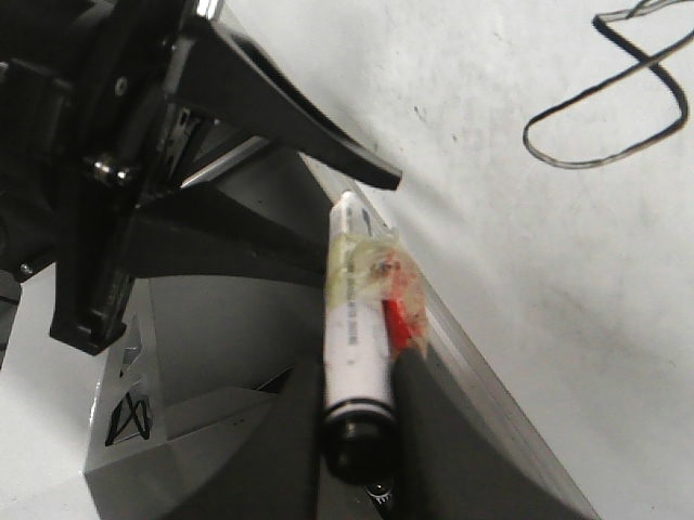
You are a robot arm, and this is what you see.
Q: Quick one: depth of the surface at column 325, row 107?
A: 11.9 inches.
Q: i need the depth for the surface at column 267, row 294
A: 51.2 inches.
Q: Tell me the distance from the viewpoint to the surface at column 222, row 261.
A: 6.7 inches.
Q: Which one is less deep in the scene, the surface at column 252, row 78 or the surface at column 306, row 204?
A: The surface at column 252, row 78.
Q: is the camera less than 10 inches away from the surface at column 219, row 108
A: Yes.
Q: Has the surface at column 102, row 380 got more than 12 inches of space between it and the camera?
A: Yes.
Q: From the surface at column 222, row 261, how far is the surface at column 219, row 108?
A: 1.9 inches.
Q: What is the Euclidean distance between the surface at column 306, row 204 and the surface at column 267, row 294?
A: 9.8 inches.
